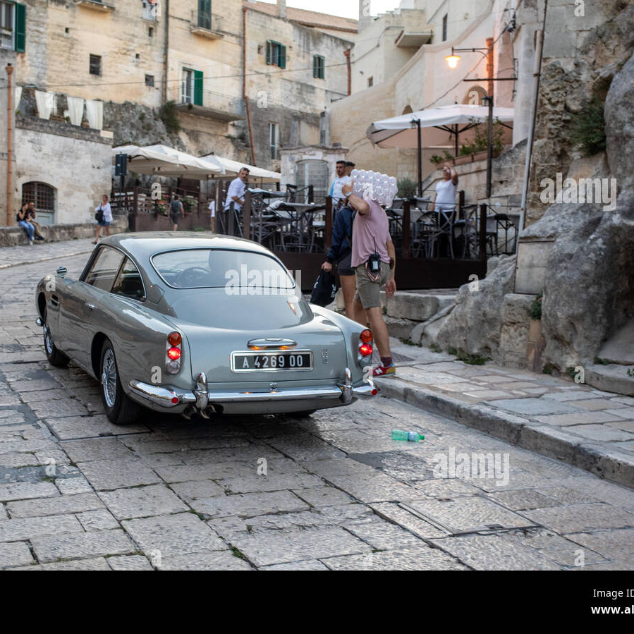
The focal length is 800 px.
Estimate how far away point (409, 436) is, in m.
6.047
